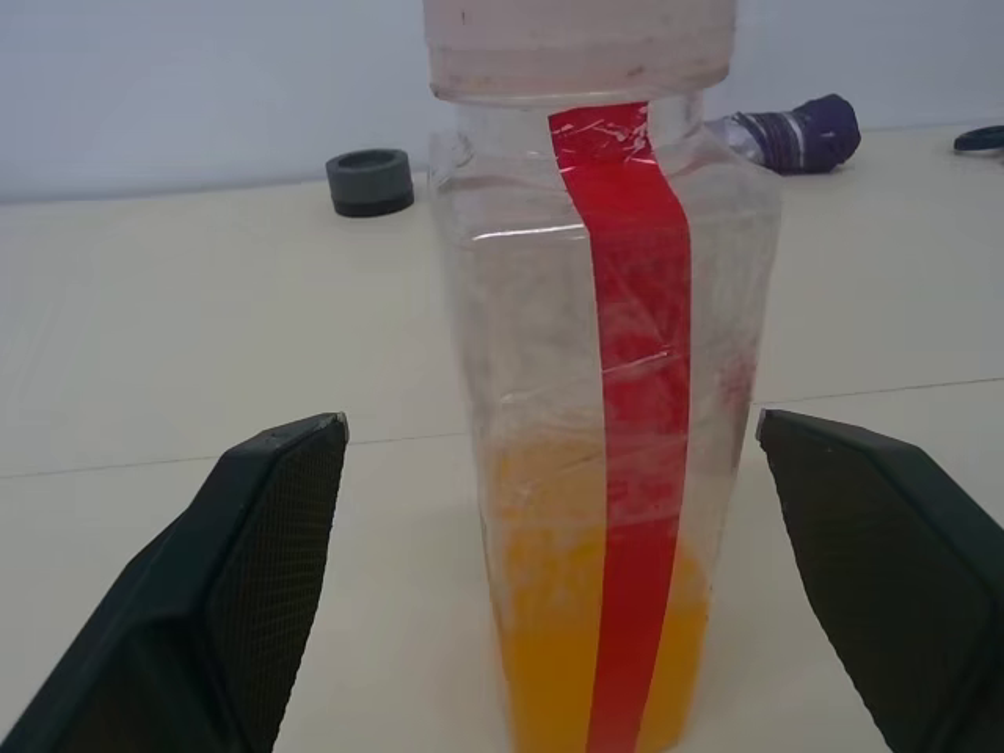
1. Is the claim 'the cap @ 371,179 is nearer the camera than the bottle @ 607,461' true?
no
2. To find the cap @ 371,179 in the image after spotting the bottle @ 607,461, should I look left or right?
left
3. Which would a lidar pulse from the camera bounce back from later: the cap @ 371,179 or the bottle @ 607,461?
the cap
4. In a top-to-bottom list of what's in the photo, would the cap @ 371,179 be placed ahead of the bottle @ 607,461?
yes
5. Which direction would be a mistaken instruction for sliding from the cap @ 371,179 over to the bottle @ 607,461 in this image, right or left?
left
